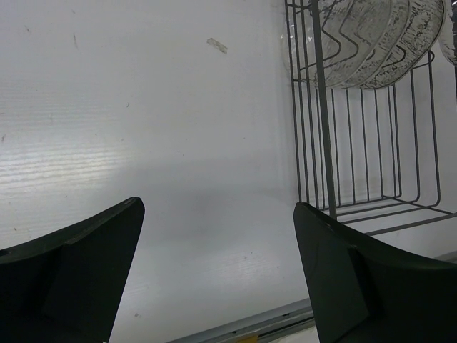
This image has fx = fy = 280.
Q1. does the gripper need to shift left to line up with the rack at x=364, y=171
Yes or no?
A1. no

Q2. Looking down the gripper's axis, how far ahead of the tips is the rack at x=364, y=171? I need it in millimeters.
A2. around 222 mm

